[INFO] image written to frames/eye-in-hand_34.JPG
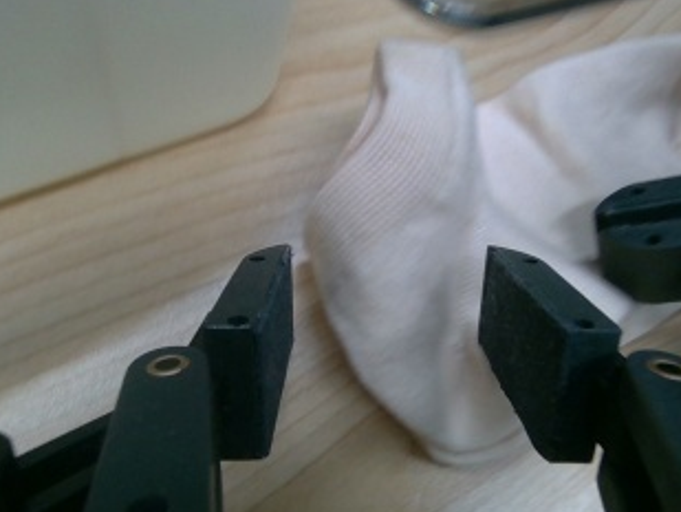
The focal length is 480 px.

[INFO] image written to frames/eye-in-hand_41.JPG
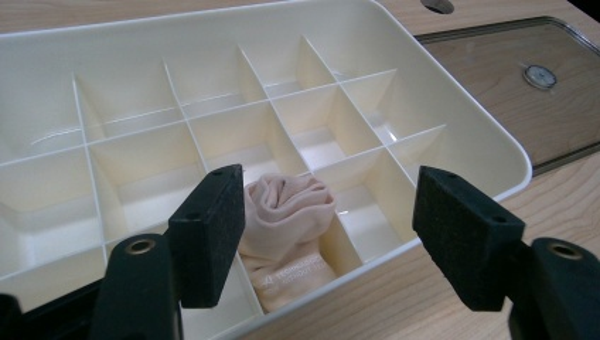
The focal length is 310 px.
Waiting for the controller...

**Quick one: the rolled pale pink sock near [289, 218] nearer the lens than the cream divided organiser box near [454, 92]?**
yes

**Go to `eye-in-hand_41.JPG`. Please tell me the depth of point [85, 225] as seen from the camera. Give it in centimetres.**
19.5 cm

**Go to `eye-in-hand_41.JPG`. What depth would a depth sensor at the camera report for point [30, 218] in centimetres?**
19.2 cm

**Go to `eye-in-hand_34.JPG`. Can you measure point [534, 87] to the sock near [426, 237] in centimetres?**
8.2 cm

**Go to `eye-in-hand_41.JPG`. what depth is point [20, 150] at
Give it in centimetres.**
21.4 cm

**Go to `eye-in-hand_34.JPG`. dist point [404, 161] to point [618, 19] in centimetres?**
19.7 cm

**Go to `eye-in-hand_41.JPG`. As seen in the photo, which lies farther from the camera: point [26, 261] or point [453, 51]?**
point [453, 51]

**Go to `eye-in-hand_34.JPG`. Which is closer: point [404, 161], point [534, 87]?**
point [404, 161]

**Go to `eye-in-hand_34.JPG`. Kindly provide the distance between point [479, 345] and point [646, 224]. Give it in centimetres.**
4.7 cm

